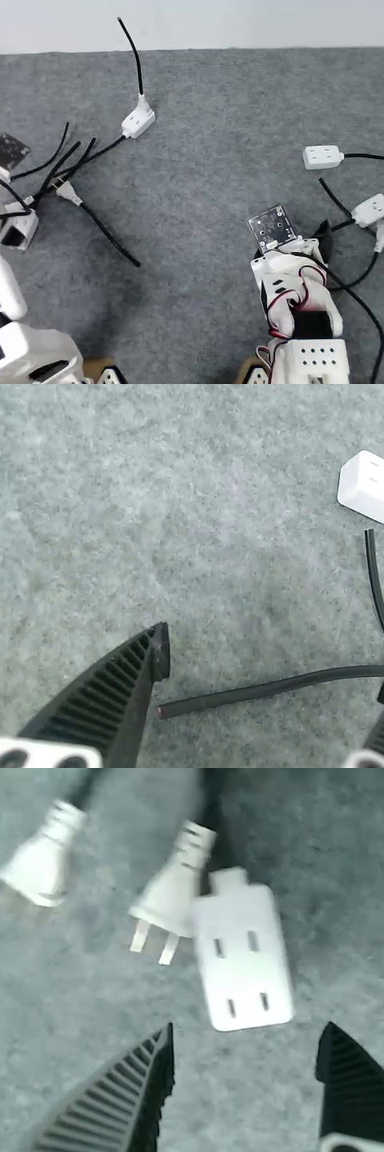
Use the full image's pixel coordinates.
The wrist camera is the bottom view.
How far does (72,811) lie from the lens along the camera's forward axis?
0.541 ft

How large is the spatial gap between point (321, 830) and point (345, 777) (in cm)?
1.8

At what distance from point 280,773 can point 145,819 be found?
0.175ft

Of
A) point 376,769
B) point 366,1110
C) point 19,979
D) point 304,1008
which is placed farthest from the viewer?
point 19,979

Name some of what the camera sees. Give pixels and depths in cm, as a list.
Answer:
- white two-socket outlet block (244,969): 15.0 cm
- white two-prong plug (170,900): 16.0 cm

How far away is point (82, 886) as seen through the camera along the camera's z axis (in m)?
0.17

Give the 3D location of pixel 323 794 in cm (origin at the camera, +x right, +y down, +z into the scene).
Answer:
(4.7, -5.9, 14.2)

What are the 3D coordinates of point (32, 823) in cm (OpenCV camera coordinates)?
(-6.6, -5.6, 17.3)

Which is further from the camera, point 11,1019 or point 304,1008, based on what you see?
point 11,1019

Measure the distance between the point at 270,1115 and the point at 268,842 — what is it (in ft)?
0.39

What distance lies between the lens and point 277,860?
0.15 metres

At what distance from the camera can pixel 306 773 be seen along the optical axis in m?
0.14

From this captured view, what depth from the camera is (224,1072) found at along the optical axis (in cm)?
18.2

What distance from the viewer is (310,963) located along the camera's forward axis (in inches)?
6.26

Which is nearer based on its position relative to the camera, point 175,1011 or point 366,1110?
point 366,1110

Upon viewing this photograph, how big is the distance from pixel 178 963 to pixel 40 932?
65 millimetres

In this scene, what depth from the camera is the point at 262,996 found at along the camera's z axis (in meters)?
0.15

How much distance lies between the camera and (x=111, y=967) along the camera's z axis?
181mm
